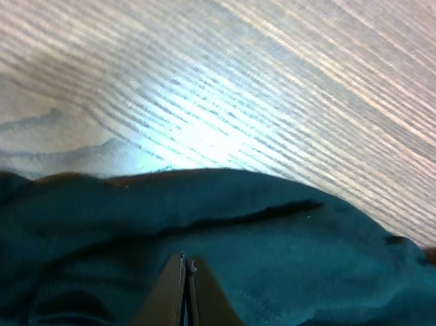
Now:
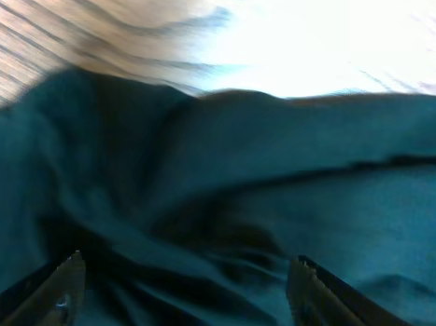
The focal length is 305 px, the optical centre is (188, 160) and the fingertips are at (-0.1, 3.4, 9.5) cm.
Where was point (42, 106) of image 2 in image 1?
out of view
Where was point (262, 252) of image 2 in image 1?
[87, 316]
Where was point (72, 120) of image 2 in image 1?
out of view
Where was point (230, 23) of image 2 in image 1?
[65, 121]
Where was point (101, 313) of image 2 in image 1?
out of view
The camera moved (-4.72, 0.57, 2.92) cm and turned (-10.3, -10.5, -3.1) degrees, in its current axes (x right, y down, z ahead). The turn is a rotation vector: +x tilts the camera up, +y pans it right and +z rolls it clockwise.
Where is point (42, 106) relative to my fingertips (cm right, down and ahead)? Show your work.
Same point in image 1: out of view, so can't triangulate
Estimated depth ≈ 11.0 cm
Right of the camera = (x - centre x) × depth / focal length = (42 - 188) × 11.0 / 305 = -5.3 cm
Down from the camera = (y - centre y) × depth / focal length = (106 - 160) × 11.0 / 305 = -1.9 cm
From the fingertips = (right, down, depth) - fingertips = (-5.3, -1.9, 11.0) - (-0.1, 3.4, 9.5) = (-5.2, -5.3, 1.5) cm
Would the fingertips close on that exact spot? no
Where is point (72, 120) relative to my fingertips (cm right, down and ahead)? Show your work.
Same point in image 1: out of view, so can't triangulate
Estimated depth ≈ 11.4 cm
Right of the camera = (x - centre x) × depth / focal length = (72 - 188) × 11.4 / 305 = -4.3 cm
Down from the camera = (y - centre y) × depth / focal length = (120 - 160) × 11.4 / 305 = -1.5 cm
From the fingertips = (right, down, depth) - fingertips = (-4.3, -1.5, 11.4) - (-0.1, 3.4, 9.5) = (-4.2, -4.9, 1.9) cm
Would the fingertips close on that exact spot? no
